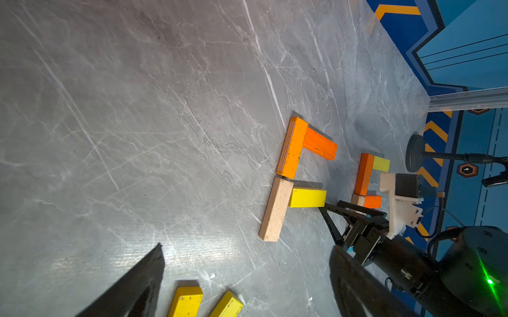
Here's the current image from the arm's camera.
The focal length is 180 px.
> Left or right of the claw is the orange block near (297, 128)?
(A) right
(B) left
A
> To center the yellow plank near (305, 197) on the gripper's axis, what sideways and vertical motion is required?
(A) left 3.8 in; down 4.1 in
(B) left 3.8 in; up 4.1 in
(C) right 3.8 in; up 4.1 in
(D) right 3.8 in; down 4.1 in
D
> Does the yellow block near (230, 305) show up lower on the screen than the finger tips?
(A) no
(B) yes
B
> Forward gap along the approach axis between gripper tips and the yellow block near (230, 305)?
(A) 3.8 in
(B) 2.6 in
B
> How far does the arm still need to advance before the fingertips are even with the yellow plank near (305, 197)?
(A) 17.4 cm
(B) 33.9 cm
A
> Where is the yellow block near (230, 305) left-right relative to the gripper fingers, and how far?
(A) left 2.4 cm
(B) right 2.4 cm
A
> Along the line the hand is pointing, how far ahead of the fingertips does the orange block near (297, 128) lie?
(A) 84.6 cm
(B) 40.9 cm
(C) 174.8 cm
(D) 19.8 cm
D
